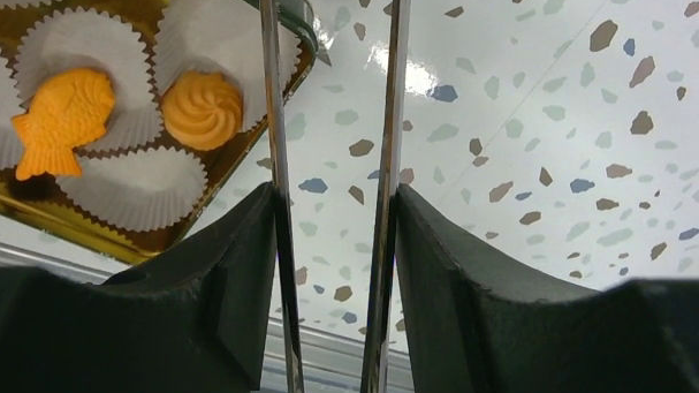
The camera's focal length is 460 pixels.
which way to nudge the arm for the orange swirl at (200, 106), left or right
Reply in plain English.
Should be left.
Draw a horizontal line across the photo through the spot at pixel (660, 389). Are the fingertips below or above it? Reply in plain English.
In the photo, the fingertips are above the spot at pixel (660, 389).
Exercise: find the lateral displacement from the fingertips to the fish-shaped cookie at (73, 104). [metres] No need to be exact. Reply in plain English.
That's 0.13 m left.
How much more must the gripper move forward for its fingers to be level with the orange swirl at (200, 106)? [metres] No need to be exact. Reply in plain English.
Approximately 0.08 m.
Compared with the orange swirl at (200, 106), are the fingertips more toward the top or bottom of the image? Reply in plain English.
The fingertips are closer to the bottom edge than the orange swirl at (200, 106).
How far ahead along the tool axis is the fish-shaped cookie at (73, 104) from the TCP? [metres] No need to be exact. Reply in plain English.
The fish-shaped cookie at (73, 104) is 0.07 m ahead.
